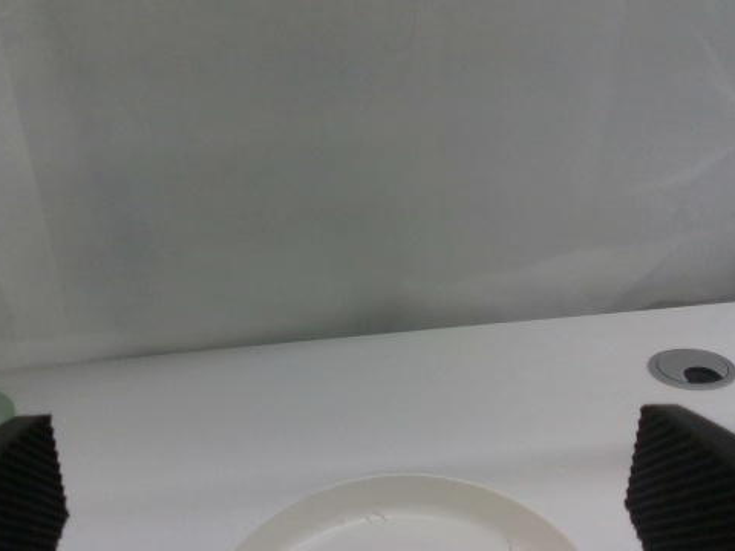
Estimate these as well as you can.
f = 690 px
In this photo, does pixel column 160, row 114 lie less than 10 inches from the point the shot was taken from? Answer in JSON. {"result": false}
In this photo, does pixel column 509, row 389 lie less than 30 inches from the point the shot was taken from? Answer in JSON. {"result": true}
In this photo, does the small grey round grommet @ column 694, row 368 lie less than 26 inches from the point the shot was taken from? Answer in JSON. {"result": true}
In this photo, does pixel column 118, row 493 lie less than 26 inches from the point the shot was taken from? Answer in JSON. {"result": true}
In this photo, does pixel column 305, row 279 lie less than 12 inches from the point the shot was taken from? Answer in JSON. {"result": false}
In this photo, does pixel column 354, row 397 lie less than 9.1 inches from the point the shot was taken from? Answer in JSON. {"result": false}
